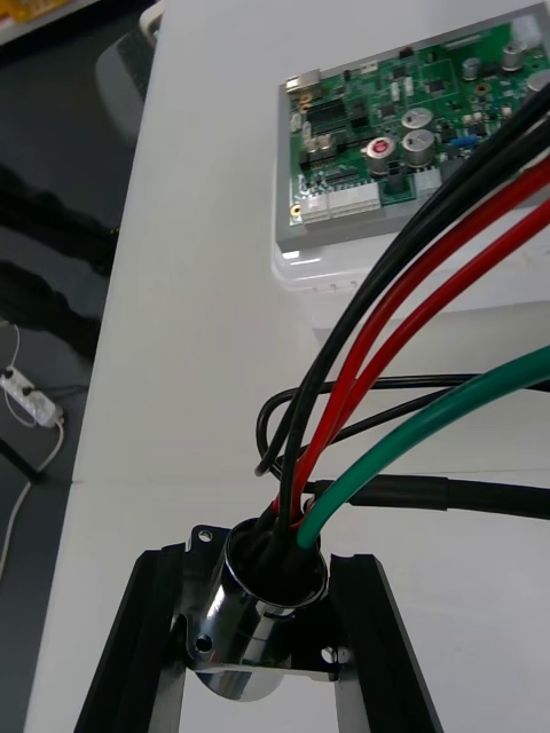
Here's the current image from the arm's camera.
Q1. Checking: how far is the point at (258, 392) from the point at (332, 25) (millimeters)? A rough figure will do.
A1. Around 552 mm

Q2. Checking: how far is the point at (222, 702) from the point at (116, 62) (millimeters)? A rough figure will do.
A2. Around 1523 mm

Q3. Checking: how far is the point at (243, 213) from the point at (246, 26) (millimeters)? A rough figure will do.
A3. Around 386 mm

